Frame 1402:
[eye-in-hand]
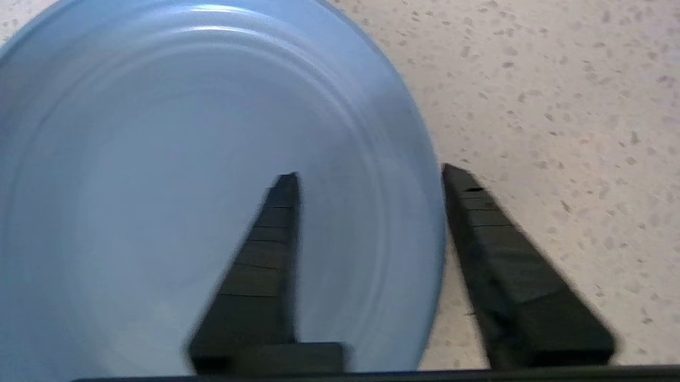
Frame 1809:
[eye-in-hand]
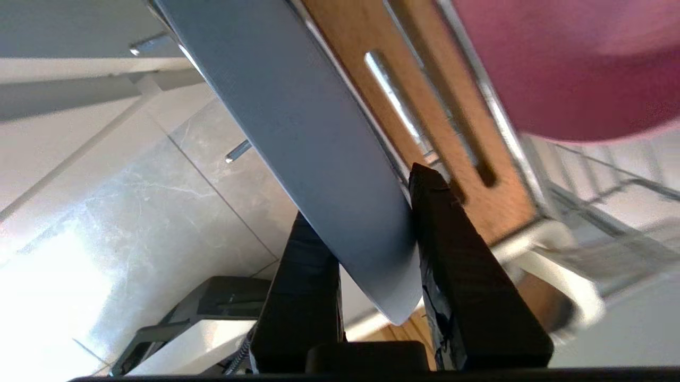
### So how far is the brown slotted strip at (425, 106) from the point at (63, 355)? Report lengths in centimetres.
123.5

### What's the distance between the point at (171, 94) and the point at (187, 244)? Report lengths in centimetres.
57.1

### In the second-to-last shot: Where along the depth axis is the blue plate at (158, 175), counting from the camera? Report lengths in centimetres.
15.5

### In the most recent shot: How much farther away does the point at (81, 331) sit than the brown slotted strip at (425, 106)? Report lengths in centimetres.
75.7

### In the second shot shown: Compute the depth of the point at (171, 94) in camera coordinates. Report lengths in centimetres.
35.2

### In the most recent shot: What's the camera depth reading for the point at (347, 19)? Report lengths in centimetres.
16.3

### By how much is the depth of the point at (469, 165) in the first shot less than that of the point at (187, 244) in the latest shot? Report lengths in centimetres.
69.8

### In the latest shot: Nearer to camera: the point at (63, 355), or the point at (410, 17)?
point at (410, 17)

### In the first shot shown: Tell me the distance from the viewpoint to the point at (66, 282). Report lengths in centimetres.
15.3

